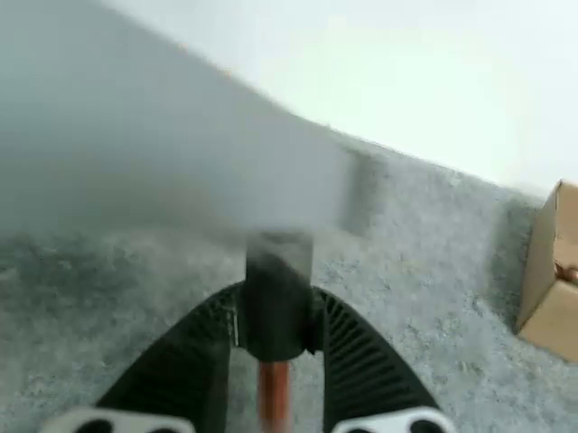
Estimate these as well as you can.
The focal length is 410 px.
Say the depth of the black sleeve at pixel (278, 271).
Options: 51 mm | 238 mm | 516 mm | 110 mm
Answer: 110 mm
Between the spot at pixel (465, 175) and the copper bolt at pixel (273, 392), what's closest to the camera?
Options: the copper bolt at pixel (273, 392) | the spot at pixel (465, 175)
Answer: the copper bolt at pixel (273, 392)
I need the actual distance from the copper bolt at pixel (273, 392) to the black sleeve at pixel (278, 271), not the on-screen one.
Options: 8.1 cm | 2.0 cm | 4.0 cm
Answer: 4.0 cm
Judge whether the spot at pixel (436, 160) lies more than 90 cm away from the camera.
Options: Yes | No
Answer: No
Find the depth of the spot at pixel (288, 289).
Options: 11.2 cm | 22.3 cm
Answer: 11.2 cm
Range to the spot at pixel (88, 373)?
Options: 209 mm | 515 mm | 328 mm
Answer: 209 mm
